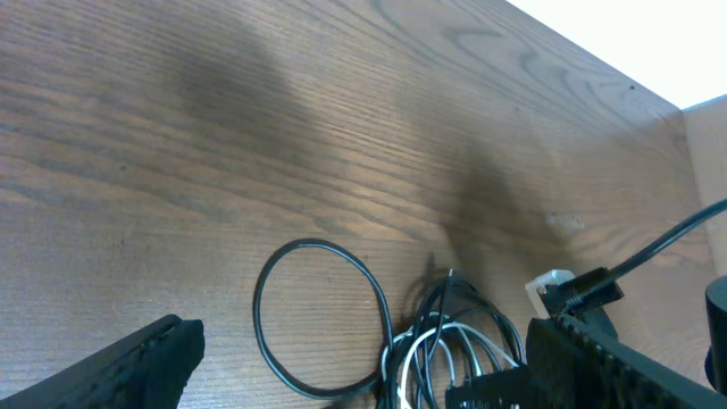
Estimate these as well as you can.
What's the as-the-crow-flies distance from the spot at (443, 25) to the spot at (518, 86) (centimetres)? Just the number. 13.3
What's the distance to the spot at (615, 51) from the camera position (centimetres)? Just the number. 62.5
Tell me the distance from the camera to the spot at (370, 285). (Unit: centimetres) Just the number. 30.3
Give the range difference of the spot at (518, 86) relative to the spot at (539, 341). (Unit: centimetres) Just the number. 38.4
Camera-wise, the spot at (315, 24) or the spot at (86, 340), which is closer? spot at (86, 340)
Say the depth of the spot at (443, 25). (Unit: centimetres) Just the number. 42.5
